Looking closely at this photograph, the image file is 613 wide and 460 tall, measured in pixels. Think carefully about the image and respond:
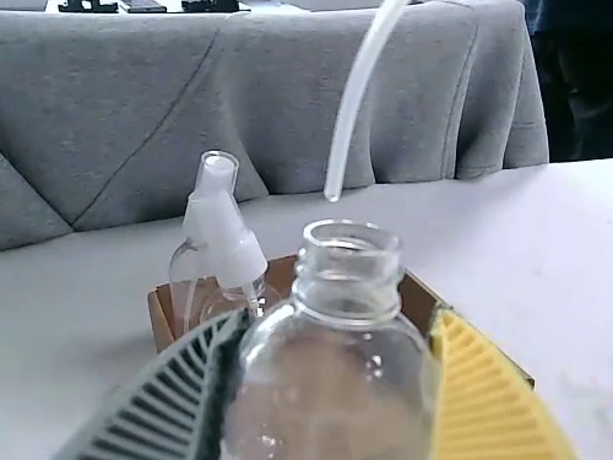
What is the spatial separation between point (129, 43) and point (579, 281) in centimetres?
36.7

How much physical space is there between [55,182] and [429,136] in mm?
338

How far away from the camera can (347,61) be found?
17.46 inches

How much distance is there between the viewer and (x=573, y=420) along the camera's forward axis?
30.4 centimetres

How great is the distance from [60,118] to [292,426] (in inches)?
14.69

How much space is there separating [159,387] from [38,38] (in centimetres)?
34.1

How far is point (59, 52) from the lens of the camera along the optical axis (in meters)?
0.371

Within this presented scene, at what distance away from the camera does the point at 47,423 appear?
1.124ft

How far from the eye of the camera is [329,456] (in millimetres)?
103

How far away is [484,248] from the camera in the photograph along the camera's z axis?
18.02 inches

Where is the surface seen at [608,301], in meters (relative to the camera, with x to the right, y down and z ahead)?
(0.212, 0.050, 0.390)

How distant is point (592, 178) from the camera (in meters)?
0.564

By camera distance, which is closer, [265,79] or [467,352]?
[467,352]

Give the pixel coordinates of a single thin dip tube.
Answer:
(376, 50)

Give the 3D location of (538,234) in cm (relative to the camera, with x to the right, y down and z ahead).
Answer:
(19.9, 0.4, 47.3)

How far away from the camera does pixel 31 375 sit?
0.380 metres

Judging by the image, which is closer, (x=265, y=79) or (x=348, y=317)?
(x=348, y=317)

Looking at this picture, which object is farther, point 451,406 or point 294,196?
point 294,196
